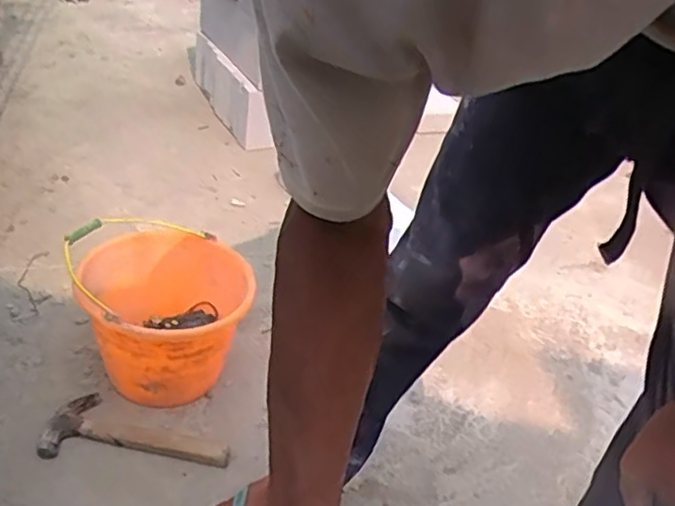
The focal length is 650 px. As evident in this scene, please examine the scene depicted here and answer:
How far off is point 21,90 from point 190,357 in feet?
4.133

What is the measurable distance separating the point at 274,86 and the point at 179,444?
814 mm

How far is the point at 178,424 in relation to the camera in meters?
1.058

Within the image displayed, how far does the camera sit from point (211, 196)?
1.598m

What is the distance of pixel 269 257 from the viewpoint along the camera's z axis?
1490 mm

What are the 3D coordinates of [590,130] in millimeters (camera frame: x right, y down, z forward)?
(244, -119, 641)

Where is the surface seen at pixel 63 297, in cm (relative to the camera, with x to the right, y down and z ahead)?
(-55.5, 9.1, 128.4)

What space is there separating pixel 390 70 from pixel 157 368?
81.0 cm

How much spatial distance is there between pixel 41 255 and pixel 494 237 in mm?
1057

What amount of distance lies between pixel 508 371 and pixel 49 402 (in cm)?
84.5

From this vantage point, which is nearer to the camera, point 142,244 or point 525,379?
point 142,244

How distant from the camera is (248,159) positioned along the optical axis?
175.5 cm

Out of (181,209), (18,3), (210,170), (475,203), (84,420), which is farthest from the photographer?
(18,3)

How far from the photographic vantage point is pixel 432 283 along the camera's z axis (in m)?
0.709

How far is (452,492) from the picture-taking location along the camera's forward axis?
1.045 meters

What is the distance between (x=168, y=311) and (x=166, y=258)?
9.7 centimetres

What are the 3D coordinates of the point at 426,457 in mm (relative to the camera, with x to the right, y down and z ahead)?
(148, 340, 1088)

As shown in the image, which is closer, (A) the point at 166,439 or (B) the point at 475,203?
(B) the point at 475,203

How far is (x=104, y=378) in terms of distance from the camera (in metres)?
1.112

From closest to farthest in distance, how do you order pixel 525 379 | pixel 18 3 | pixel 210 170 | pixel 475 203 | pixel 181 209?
pixel 475 203
pixel 525 379
pixel 181 209
pixel 210 170
pixel 18 3

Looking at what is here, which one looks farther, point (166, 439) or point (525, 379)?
point (525, 379)

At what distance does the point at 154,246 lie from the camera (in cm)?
114.7

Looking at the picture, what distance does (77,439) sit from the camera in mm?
1006
